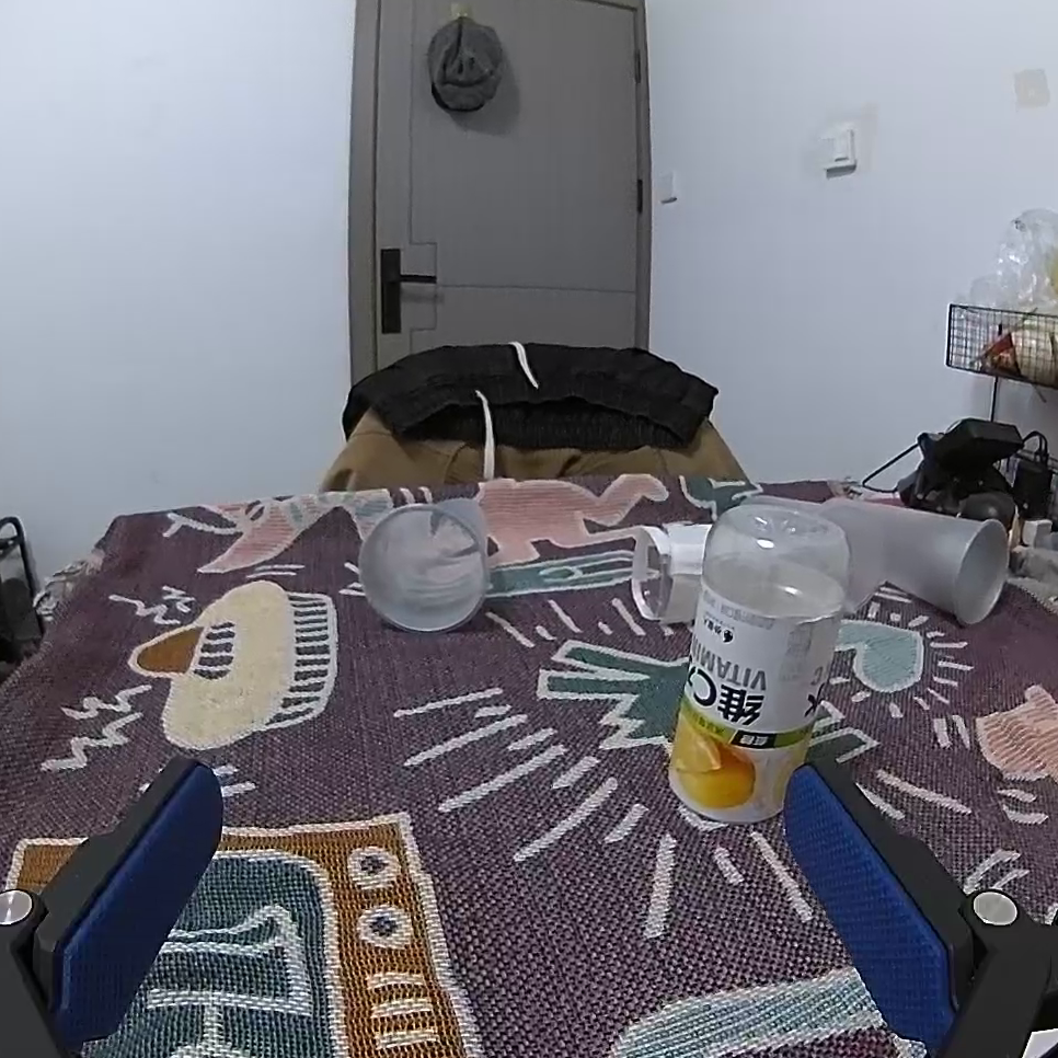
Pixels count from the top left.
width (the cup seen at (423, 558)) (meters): 0.086
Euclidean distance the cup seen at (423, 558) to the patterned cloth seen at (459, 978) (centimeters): 28.5
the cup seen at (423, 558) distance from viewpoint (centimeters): 44.2
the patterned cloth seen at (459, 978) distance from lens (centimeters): 19.9
